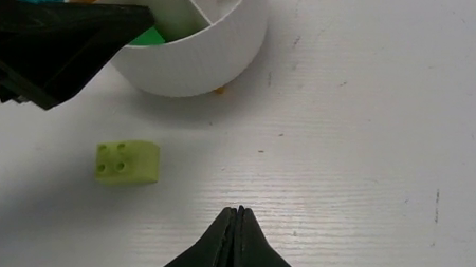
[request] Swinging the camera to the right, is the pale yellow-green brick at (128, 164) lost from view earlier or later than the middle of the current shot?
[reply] Earlier.
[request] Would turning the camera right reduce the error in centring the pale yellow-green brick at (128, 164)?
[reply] No.
